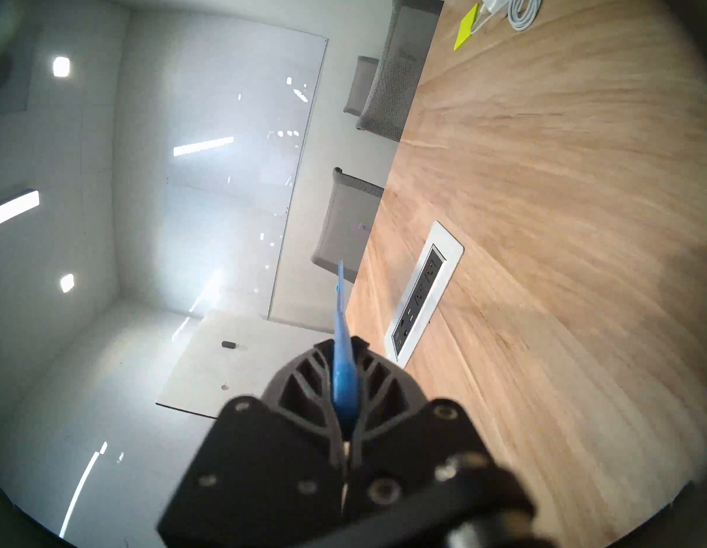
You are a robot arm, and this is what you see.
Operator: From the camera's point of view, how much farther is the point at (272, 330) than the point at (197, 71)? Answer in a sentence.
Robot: The front-to-back separation from the point at (197, 71) back to the point at (272, 330) is 0.89 meters.
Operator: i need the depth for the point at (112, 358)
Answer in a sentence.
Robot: The camera sees the point at (112, 358) at a depth of 2.34 meters.
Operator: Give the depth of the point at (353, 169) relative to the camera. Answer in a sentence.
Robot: Measured from the camera, the point at (353, 169) is 2.55 meters away.
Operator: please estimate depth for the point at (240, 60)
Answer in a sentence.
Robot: The point at (240, 60) is at a depth of 2.09 meters.
